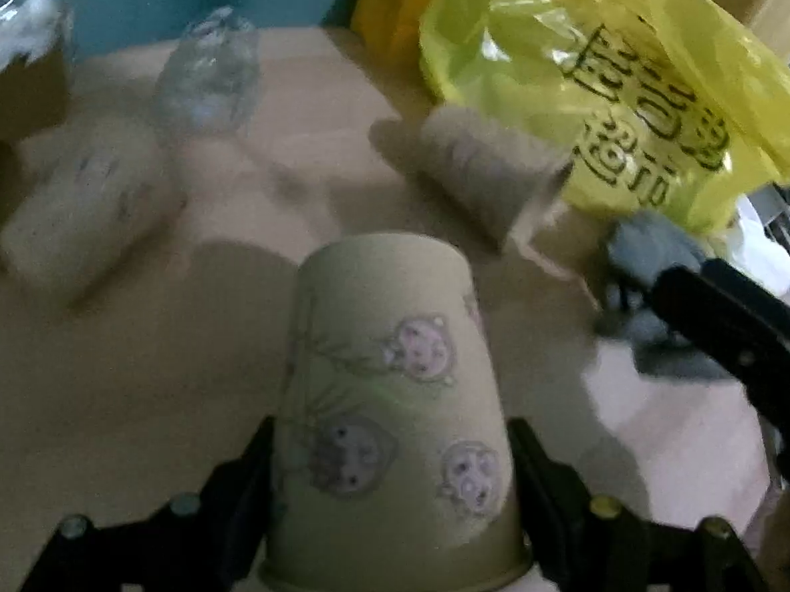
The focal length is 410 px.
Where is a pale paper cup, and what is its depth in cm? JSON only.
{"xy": [392, 466], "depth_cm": 7.4}
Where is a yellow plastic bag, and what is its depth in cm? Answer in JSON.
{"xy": [574, 26], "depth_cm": 20.7}
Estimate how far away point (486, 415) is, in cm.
8.8
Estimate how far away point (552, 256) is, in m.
0.256
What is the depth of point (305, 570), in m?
0.068
